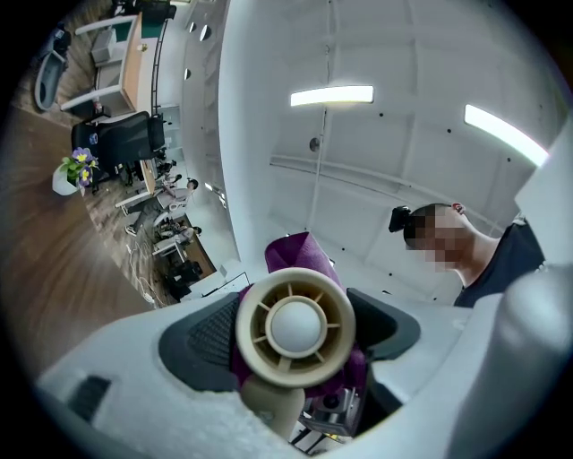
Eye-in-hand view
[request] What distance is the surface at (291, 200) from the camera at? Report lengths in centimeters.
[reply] Approximately 336.2 centimeters.
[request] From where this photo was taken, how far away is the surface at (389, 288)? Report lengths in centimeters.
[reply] 224.5 centimeters.
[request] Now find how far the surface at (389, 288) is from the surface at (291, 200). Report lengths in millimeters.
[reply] Looks like 2958 millimeters.
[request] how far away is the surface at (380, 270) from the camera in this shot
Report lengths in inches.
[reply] The surface at (380, 270) sits about 91.9 inches away.
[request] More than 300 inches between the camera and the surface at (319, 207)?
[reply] no
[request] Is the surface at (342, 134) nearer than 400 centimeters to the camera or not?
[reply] yes
